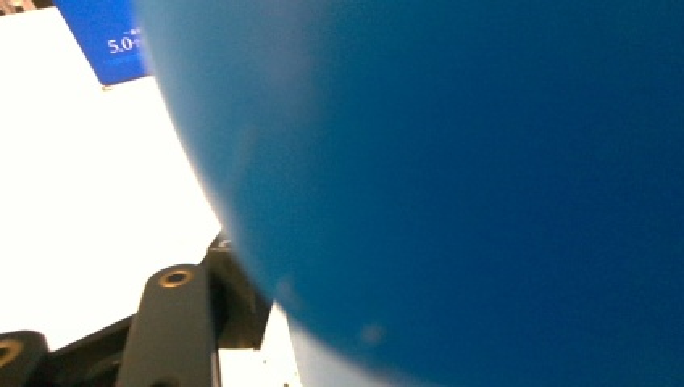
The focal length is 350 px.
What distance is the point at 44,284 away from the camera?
6.74 inches

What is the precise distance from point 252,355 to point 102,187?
0.488 feet

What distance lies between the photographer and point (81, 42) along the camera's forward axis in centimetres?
26.9

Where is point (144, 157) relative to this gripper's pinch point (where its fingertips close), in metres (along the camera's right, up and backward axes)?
(-0.141, 0.031, -0.121)

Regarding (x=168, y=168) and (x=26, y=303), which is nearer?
(x=26, y=303)

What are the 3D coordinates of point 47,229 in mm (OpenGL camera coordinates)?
(-164, -21, -194)

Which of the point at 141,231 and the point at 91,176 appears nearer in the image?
the point at 141,231

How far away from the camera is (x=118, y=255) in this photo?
18.2cm

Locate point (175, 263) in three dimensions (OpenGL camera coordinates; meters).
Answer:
(-0.085, -0.036, -0.179)

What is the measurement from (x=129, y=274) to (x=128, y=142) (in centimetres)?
11.2

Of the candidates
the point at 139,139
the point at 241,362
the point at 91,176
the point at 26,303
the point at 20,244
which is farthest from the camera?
the point at 139,139

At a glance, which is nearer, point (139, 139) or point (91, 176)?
point (91, 176)

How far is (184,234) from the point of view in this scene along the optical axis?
191 millimetres

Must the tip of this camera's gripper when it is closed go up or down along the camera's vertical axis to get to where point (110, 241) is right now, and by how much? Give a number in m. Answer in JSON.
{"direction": "down", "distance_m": 0.019}

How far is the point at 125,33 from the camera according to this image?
277mm

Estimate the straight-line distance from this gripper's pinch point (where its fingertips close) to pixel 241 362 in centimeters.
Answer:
8.7

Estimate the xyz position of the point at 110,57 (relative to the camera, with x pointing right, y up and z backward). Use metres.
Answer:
(-0.188, 0.111, -0.283)

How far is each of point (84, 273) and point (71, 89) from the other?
199 millimetres

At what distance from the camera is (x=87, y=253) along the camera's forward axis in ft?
0.600

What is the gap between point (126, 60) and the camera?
0.290m

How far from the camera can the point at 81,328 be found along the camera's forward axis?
0.156 meters

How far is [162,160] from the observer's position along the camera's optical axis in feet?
0.758

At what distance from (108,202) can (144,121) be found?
0.080m

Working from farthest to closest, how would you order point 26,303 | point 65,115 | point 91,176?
point 65,115
point 91,176
point 26,303

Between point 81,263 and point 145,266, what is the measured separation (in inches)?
1.35

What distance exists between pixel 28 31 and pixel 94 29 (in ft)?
0.604
